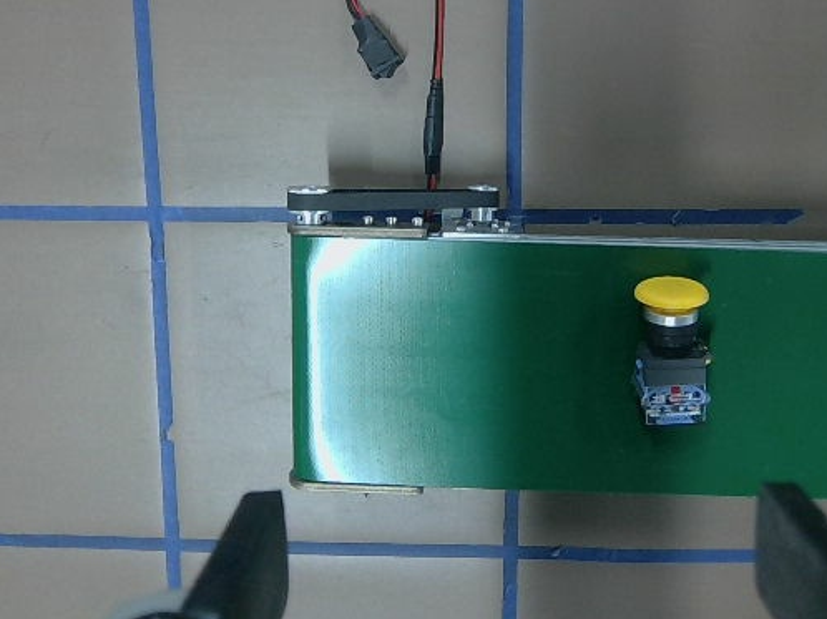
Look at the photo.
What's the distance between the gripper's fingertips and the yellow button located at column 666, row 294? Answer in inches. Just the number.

11.0

